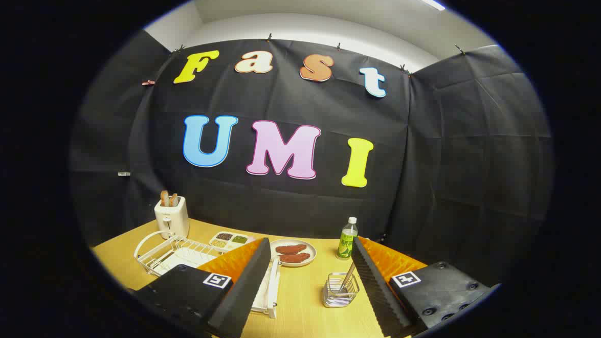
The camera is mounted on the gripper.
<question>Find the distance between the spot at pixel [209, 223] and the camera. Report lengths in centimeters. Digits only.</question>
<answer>76.1</answer>
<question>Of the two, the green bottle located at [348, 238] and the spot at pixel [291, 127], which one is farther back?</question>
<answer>spot at pixel [291, 127]</answer>
